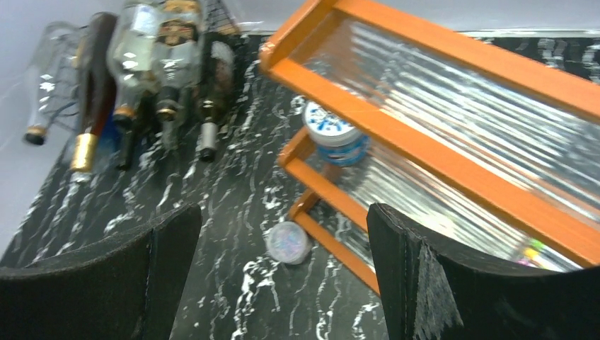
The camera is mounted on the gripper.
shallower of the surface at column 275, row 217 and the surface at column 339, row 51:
the surface at column 339, row 51
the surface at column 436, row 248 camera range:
3.4 inches
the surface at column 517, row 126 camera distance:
7.8 inches
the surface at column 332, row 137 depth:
12.0 inches
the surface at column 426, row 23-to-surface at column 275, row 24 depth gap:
17.8 inches
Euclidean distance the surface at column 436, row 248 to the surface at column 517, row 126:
6.4 inches
